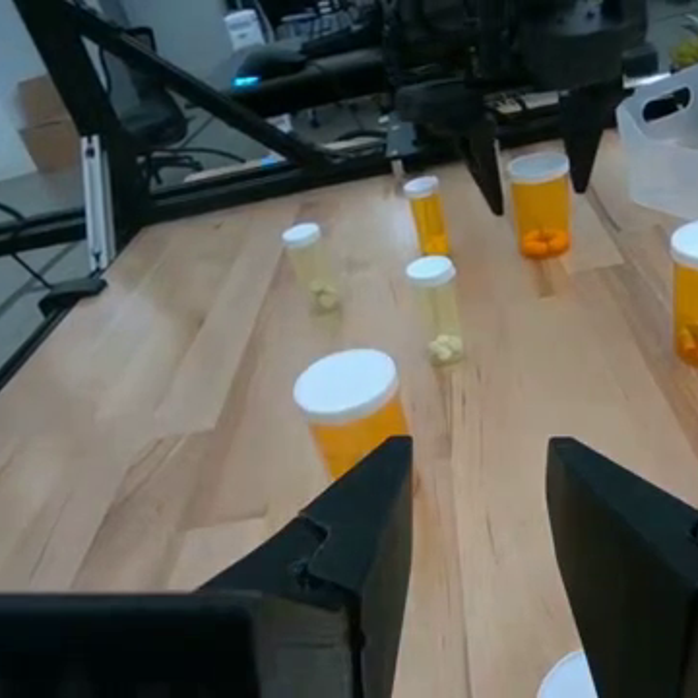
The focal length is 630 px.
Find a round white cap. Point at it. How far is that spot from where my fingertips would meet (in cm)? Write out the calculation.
Where the fingertips would meet: at (491, 458), depth ≈ 10.9 cm
Round white cap: at (429, 272), depth ≈ 34.8 cm
Ahead = object depth − fingertip depth = 34.8 − 10.9 = 23.9 cm
Right of the fingertips ≈ -1.1 cm
Down from the fingertips ≈ -6.2 cm
Total distance = √(ahead² + right² + down²) = √(23.9² + (-1.1)² + (-6.2)²) = 24.7 cm
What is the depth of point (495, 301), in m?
0.431
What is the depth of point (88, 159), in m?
0.660
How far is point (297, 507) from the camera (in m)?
0.305
